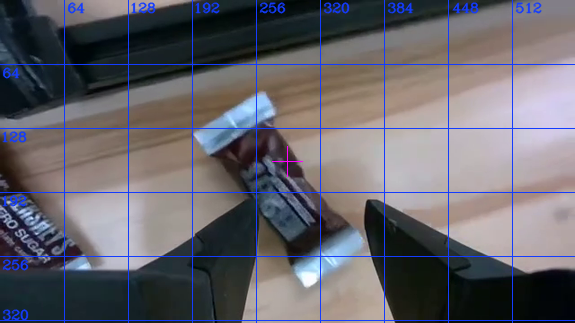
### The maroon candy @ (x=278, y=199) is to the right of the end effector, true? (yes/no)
No

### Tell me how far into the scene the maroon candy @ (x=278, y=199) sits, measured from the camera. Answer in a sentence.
I'd estimate 0.11 meters.

